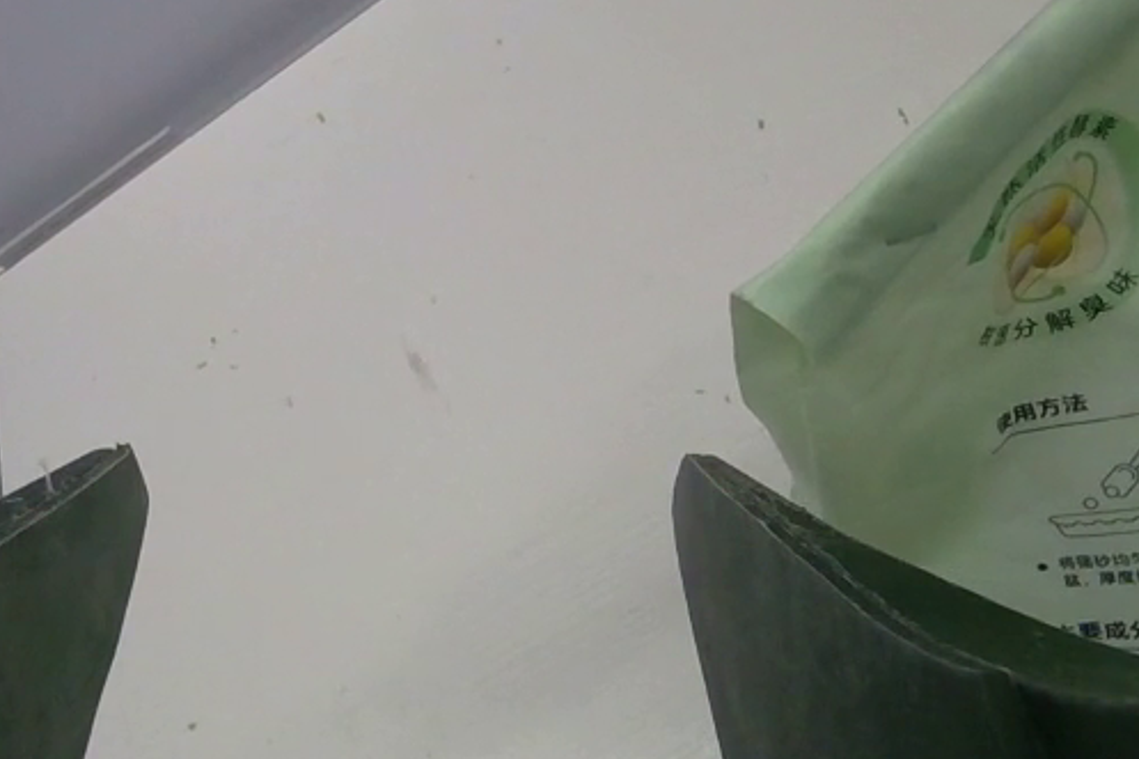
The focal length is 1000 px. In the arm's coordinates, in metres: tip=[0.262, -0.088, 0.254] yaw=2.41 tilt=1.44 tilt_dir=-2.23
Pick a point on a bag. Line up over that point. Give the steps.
Bag: at (1066, 345)
Spot straight below the gripper: (762, 737)
Error right in the image ≈ 0.101 m
Error up in the image ≈ 0.042 m
Image right, in the arm's axes = (cos(yaw), sin(yaw)) = (cos(2.41), sin(2.41)) = (-0.744, 0.668)
Image up, in the arm's axes = (-sin(yaw), cos(yaw)) = (-0.668, -0.744)
Move = error right × image right + error up × image up = 0.101 × (-0.744, 0.668) + 0.042 × (-0.668, -0.744) = (-0.103, 0.036) m
Target = tip + move = (0.262, -0.088) + (-0.103, 0.036) = (0.159, -0.052) m
Length of the move = √((-0.103)² + 0.036²) = 0.109 m
Lined up to begin with (within 0.02 m)? 0.109 ≥ 0.02, so no
